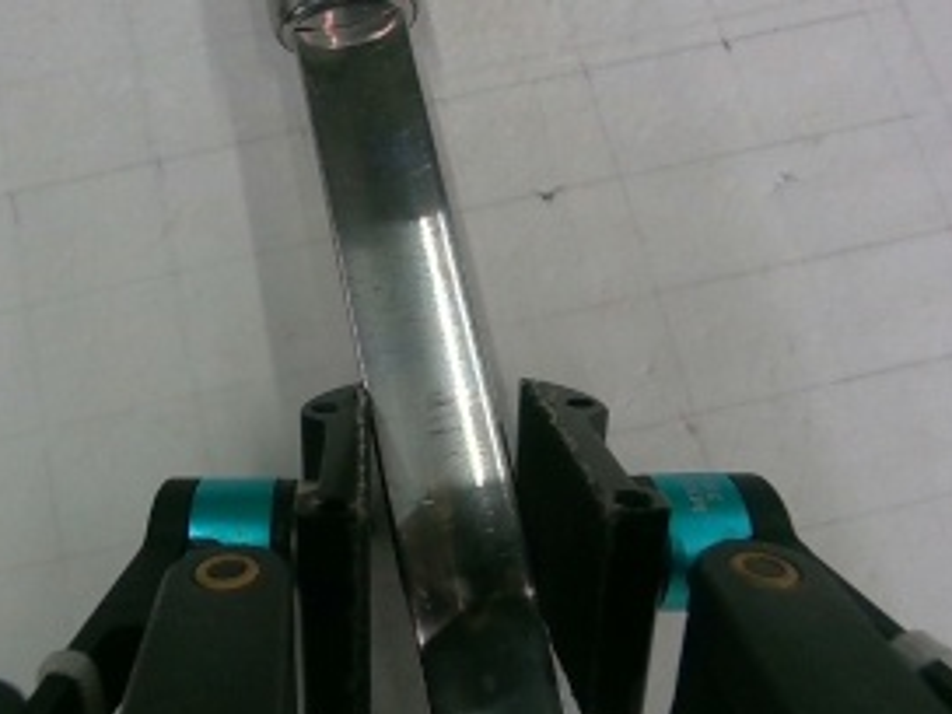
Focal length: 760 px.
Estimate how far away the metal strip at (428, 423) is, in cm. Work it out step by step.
Actual size ≈ 1.4 cm
Edges: (380, 433), (497, 409)
Size in pixels = √((497 - 380)² + (433 - 409)²) = 119 px
Depth = focal length · actual size / size in pixels = 760 · 1.4 / 119 = 8.9 cm
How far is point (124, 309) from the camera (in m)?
0.118
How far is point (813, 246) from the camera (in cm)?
11.8
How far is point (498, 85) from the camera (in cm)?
12.4
